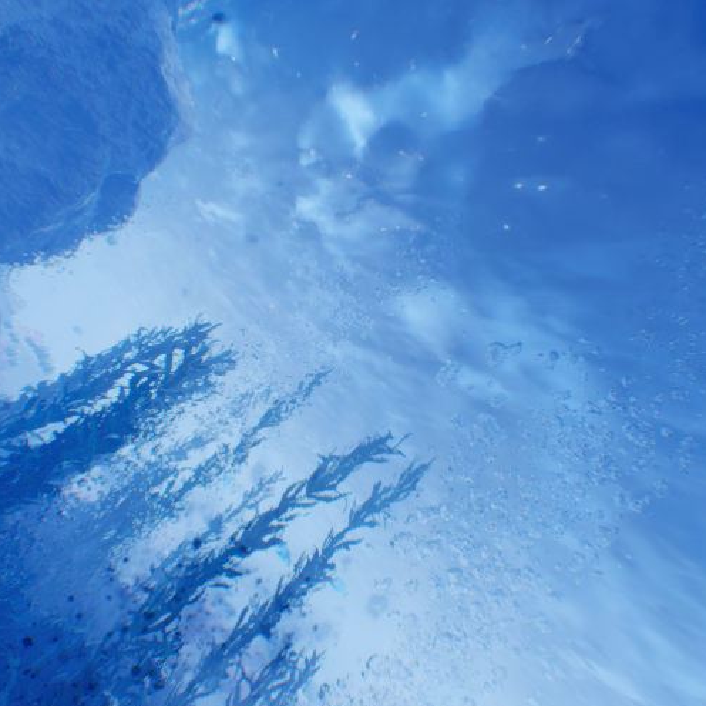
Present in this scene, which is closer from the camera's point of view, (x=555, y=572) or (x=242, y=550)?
(x=242, y=550)

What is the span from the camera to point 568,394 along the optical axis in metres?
12.2

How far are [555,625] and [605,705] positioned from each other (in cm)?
473

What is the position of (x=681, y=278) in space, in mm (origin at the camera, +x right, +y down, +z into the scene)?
(6110, -1384, 8767)

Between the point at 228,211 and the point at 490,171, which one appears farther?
the point at 228,211

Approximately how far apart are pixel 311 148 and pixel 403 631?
42069 millimetres

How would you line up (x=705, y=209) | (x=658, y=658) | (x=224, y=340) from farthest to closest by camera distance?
(x=224, y=340) → (x=658, y=658) → (x=705, y=209)

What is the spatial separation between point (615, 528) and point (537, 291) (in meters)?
7.93

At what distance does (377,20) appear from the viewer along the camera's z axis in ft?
33.9

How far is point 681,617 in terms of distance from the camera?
541 inches

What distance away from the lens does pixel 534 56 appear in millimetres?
8514

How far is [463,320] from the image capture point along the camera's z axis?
13579 millimetres

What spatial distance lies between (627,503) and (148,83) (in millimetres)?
16557

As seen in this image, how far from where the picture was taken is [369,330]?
57.8 ft

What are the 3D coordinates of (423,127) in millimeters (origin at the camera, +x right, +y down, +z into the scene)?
(1650, -5335, 10988)

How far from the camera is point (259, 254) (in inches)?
819

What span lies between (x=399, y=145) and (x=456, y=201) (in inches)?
82.1

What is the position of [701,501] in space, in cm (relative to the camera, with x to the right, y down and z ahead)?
(828, 356, 1109)

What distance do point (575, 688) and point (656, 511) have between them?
15201 mm

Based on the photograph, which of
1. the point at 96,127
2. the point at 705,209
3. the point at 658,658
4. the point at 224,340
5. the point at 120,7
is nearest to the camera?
the point at 705,209

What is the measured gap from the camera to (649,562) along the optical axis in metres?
13.5

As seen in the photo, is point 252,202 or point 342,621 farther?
point 342,621

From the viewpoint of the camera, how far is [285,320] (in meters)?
22.8
